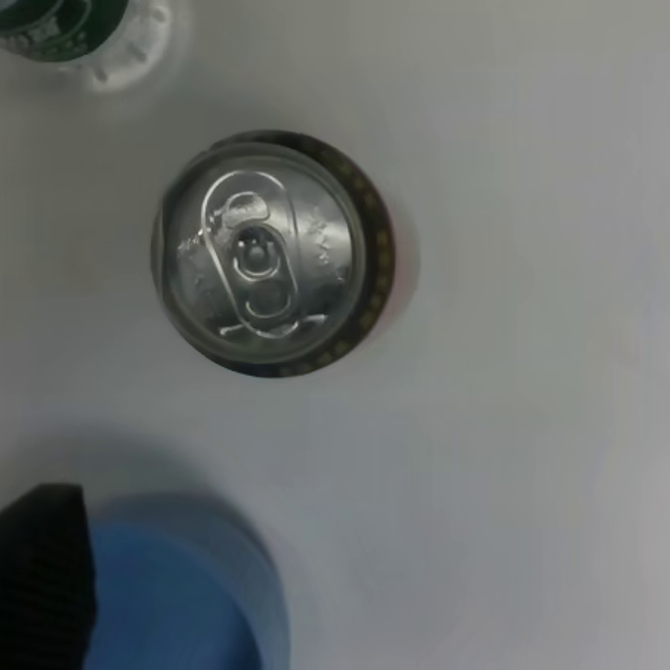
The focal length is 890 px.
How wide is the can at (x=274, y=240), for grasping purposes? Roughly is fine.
6 cm wide.
